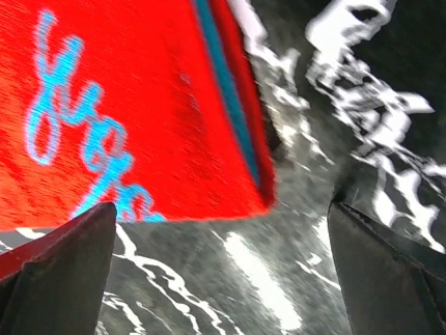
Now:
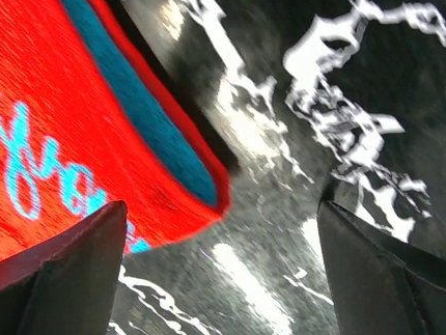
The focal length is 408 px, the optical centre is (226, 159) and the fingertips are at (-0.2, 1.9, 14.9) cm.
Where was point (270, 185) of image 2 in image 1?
[287, 164]
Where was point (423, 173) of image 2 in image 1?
out of view
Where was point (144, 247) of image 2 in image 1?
[161, 220]
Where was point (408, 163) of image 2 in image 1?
[434, 146]
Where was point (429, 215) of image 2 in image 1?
out of view
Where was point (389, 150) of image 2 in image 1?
[415, 132]
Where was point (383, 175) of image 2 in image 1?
[406, 159]
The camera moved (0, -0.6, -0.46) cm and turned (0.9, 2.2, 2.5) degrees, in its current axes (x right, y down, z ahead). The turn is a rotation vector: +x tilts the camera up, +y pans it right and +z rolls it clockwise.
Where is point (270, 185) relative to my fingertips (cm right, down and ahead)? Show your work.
In image 1: (287, 164)
Lens distortion: small
Without the rotation = (287, 164) rotated by (-0.9, -2.2, -2.5) degrees = (271, 168)
Disparity in y = 168 − 185 = -17 px
Pixels from centre = 168 − 159 = 9 px
Depth = (focal length × move down − pixels from centre × move ahead) ÷ disparity = (408 × (-0.6) − 9 × (-0.46)) ÷ (-17) = (-244.8 − (-4.14)) ÷ (-17) = -240.66 ÷ (-17) = 14.2 cm
Right of the camera = (x − centre x) × depth ÷ focal length = (270 − 226) × 14.2 ÷ 408 = 1.5 cm
Down from the camera = (y − centre y) × depth ÷ focal length = (185 − 159) × 14.2 ÷ 408 = 0.9 cm
From the fingertips = (right, down, depth) − fingertips = (1.5, 0.9, 14.2) − (-0.2, 1.9, 14.9) = (1.7, -1.0, -0.7) cm
If I closed now, would that point be between the fingertips? maybe
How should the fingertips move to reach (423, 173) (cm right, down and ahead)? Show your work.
In image 1: out of view, so can't triangulate
Depth ≈ 13.4 cm
Right of the camera = (x − centre x) × depth ÷ focal length = (423 − 226) × 13.4 ÷ 408 = 6.5 cm
Down from the camera = (y − centre y) × depth ÷ focal length = (173 − 159) × 13.4 ÷ 408 = 0.5 cm
From the fingertips = (right, down, depth) − fingertips = (6.5, 0.5, 13.4) − (-0.2, 1.9, 14.9) = (6.7, -1.4, -1.5) cm
If I closed now, would that point be between the fingertips? no
